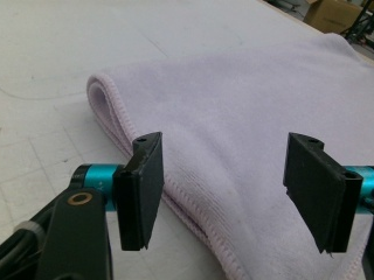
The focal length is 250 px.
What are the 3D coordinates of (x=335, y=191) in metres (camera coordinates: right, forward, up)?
(0.041, 0.067, -0.014)

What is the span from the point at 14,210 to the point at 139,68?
0.11 meters

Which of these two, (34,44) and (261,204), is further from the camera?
(34,44)

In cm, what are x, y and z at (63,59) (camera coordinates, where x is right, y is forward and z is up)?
(-10.3, 21.7, 6.8)

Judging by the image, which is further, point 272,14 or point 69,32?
point 272,14

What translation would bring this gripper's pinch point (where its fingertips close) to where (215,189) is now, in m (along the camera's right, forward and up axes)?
(-0.001, 0.018, -0.018)

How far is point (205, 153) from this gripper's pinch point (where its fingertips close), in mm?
39

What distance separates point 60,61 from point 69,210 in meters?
0.19

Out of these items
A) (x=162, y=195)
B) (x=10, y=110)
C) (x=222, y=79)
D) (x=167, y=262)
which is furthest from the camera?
(x=222, y=79)

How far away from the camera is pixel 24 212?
122mm

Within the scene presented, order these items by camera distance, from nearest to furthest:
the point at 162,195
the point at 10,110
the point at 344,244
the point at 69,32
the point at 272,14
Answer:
the point at 344,244 < the point at 162,195 < the point at 10,110 < the point at 69,32 < the point at 272,14

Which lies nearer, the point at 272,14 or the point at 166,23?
the point at 166,23

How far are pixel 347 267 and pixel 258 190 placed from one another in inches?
2.46

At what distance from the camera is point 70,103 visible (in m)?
0.18

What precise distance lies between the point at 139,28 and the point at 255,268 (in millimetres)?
270

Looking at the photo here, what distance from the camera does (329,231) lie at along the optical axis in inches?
2.74

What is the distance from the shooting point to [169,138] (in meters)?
0.15

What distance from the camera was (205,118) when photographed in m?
0.18

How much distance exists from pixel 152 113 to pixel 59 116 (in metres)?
0.06

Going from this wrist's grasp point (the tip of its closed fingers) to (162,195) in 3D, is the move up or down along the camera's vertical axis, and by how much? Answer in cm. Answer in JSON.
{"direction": "down", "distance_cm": 2.3}

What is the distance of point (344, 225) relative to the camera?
0.07 meters

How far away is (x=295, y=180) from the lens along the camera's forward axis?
92 mm

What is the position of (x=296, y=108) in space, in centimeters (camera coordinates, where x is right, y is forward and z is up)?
(9.7, 22.1, 2.8)

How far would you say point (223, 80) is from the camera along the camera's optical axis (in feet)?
0.70

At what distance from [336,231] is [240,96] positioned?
0.501ft

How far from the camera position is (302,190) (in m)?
0.09

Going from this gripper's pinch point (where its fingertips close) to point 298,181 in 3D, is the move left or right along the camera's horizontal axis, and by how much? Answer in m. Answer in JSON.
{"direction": "right", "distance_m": 0.025}
